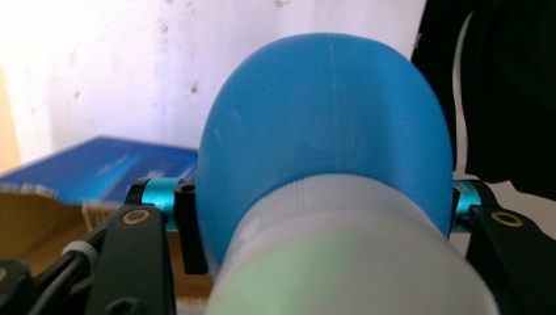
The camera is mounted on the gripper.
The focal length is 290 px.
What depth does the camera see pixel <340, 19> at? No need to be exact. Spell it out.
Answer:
thirty-three centimetres
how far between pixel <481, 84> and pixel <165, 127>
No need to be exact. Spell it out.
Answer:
forty-four centimetres
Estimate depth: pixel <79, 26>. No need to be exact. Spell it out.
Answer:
thirty-four centimetres
